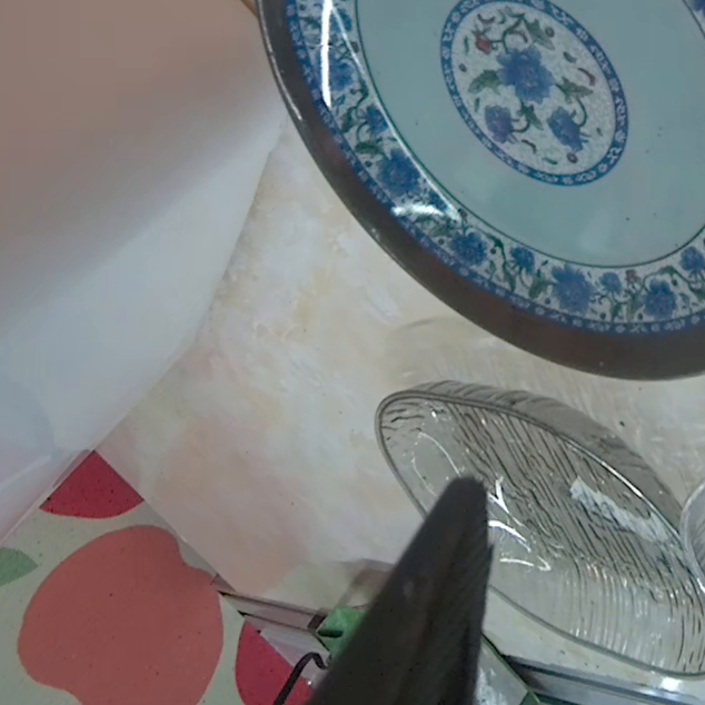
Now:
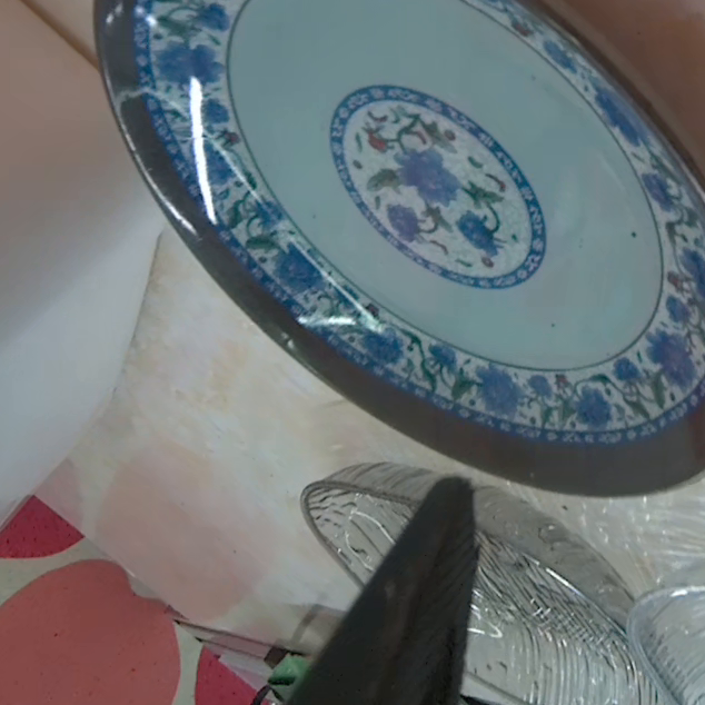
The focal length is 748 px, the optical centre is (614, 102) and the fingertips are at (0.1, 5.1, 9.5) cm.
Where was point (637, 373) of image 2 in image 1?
[703, 260]
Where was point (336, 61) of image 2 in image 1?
out of view
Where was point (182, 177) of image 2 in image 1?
[307, 81]
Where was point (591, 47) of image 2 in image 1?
out of view
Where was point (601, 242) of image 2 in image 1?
[677, 129]
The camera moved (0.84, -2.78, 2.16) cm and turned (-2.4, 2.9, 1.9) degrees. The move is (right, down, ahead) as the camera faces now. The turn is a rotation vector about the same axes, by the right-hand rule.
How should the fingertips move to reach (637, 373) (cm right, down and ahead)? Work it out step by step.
Match in image 1: (703, 260)
Lens distortion: small
With the camera's turn undone = (703, 260) rotated by (2.4, -2.9, -1.9) degrees = (669, 224)
Parallax in y = 224 − 373 = -149 px
Pixels from centre = 224 − 102 = 122 px
Depth = (focal length × move down − pixels from centre × move ahead) / parallax = (748 × (-2.78) − 122 × 2.16) / (-149) = (-2079.44 − 263.52) / (-149) = -2342.96 / (-149) = 15.7 cm
Right of the camera ≈ 0.5 cm
Down from the camera ≈ 5.3 cm
Offset = (right, down, depth) − fingertips = (0.5, 5.3, 15.7) − (0.1, 5.1, 9.5) = (0.4, 0.2, 6.2) cm
Would the fingertips close on that exact spot? no
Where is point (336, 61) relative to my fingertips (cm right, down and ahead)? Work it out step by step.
Match in image 1: out of view, so can't triangulate
Depth by eye ≈ 14.7 cm
Right of the camera = (x − centre x) × depth / focal length = (336 − 614) × 14.7 / 748 = -5.5 cm
Down from the camera = (y − centre y) × depth / focal length = (61 − 102) × 14.7 / 748 = -0.8 cm
Offset = (right, down, depth) − fingertips = (-5.5, -0.8, 14.7) − (0.1, 5.1, 9.5) = (-5.6, -5.9, 5.2) cm
Would the fingertips close on that exact spot? no
